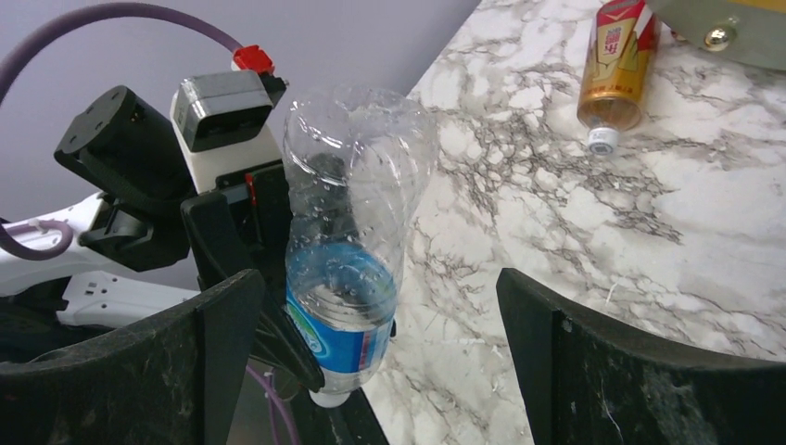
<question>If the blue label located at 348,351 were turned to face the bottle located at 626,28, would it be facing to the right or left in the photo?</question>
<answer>right</answer>
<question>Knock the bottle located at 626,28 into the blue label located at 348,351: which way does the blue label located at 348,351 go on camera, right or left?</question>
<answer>left</answer>
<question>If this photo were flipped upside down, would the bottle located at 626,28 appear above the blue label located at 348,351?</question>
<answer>no</answer>
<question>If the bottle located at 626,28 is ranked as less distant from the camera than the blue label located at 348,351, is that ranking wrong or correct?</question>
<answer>wrong</answer>
